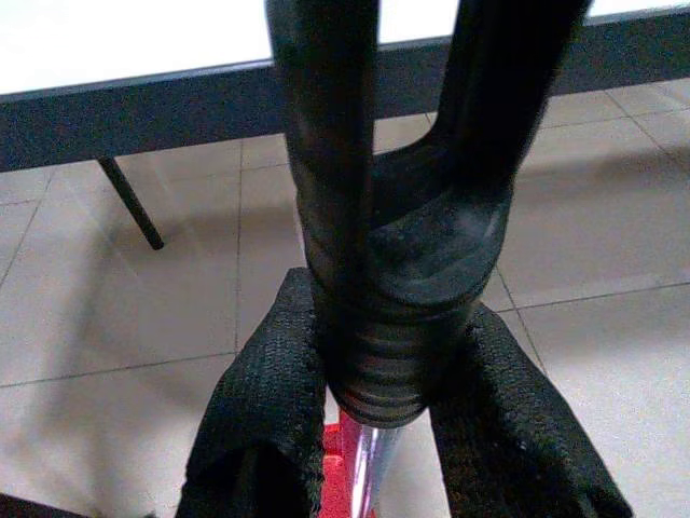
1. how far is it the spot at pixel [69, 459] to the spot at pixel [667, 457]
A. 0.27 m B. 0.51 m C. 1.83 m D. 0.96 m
D. 0.96 m
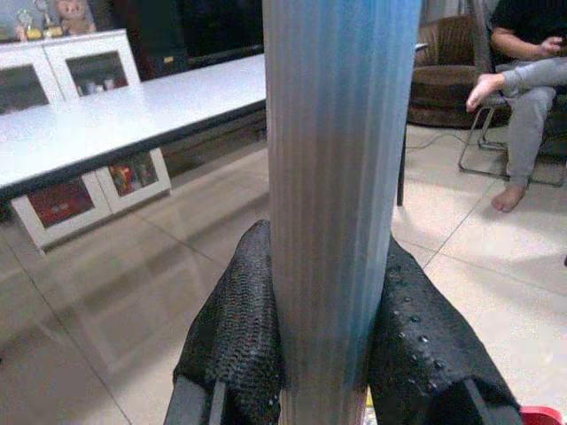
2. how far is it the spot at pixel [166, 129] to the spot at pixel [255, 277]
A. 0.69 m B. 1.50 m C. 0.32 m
A. 0.69 m
